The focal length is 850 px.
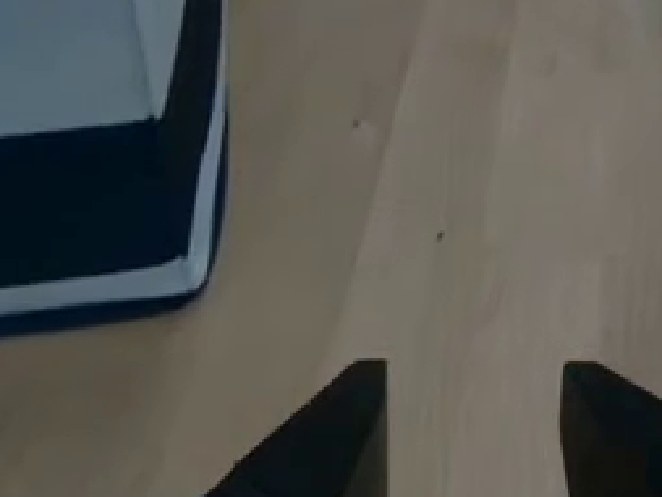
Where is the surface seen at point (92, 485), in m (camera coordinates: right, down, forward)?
(-0.072, 0.072, 0.264)

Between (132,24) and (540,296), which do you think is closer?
(132,24)

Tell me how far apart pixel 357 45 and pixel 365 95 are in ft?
0.12

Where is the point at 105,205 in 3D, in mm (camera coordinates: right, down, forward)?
(-64, -12, 251)

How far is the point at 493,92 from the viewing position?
36.4 centimetres

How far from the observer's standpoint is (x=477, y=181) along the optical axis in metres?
0.33

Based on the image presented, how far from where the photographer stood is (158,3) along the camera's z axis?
0.735 ft

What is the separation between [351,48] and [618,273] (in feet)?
0.56

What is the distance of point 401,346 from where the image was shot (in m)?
0.28

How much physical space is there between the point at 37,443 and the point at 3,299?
0.05 metres

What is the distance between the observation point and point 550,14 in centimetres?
39.7

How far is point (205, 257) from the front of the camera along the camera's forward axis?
0.991ft

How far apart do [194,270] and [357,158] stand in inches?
3.48

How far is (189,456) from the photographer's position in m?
0.27

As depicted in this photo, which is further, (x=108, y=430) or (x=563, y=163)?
(x=563, y=163)

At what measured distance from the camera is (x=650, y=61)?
0.37 m

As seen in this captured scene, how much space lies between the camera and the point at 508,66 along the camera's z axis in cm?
37.3

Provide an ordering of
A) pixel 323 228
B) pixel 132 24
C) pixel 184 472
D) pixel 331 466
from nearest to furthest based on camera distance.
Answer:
pixel 331 466
pixel 132 24
pixel 184 472
pixel 323 228

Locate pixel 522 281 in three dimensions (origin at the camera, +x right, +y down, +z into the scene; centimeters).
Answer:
(6.8, 1.2, 29.6)

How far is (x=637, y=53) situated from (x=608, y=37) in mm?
16

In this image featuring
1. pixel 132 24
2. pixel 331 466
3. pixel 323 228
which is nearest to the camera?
pixel 331 466

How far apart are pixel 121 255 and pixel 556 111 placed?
0.621 ft
